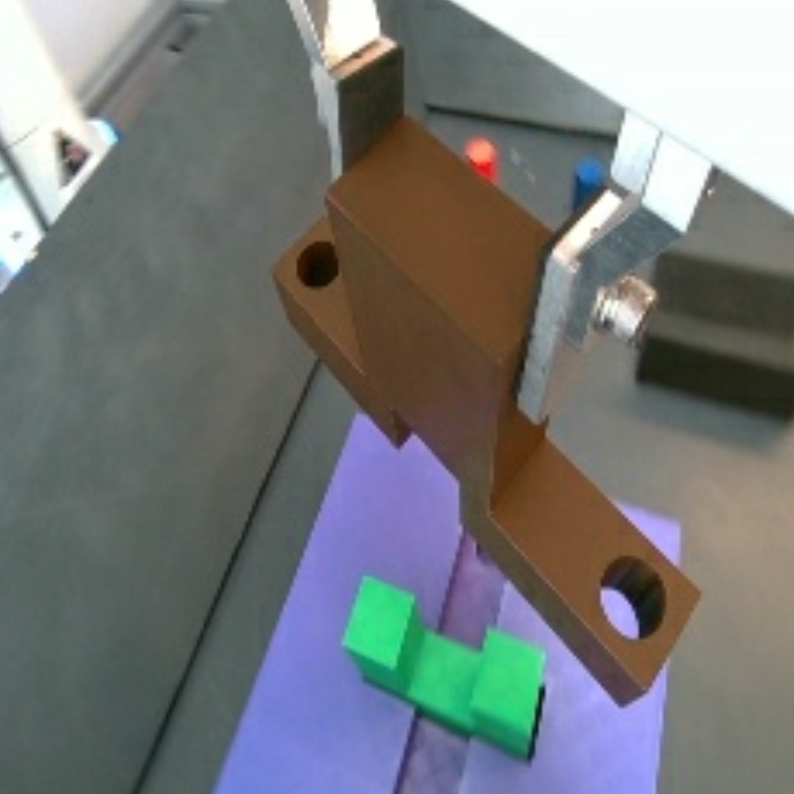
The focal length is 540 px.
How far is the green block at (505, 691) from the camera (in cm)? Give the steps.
Real span ≈ 2.9 cm
Edge pixels: (478, 685), (538, 700)
Span in pixels = √((538 − 478)² + (700 − 685)²) = 62 px
Depth = focal length × real span ÷ span in pixels = 540 × 2.9 ÷ 62 = 25.3 cm
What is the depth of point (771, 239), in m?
0.498
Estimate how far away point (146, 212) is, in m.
0.420
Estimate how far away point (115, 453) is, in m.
0.382
